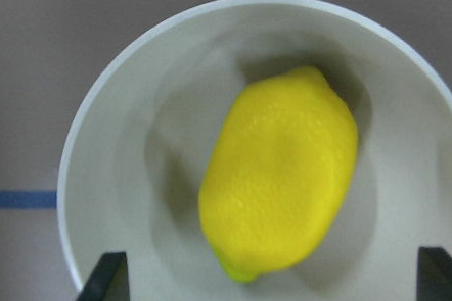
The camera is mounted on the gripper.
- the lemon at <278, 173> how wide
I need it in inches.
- 2.2 in
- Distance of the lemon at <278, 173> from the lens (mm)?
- 181 mm
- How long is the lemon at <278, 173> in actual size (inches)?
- 3.8 in
